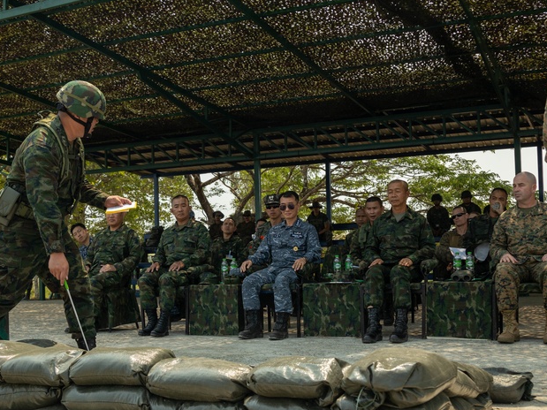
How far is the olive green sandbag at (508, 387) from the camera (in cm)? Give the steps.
Endpoints: (483, 368), (530, 399)
Physical size ≈ 28.3 cm
Apparent size = √((530 - 483)² + (399 - 368)²) = 56 px
Focal length ≈ 660 px
Depth = focal length × physical size / apparent size = 660 × 28.3 / 56 = 333.5 cm
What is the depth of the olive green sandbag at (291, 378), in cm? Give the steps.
Endpoints: (248, 377), (341, 392)
Physical size ≈ 35.8 cm
Apparent size = √((341 - 248)² + (392 - 377)²) = 94 px
Depth = focal length × physical size / apparent size = 660 × 35.8 / 94 = 251.4 cm
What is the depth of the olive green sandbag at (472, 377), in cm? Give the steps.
Endpoints: (448, 388), (491, 388)
Physical size ≈ 19.4 cm
Apparent size = 491 - 448 = 43 px
Depth = focal length × physical size / apparent size = 660 × 19.4 / 43 = 297.8 cm
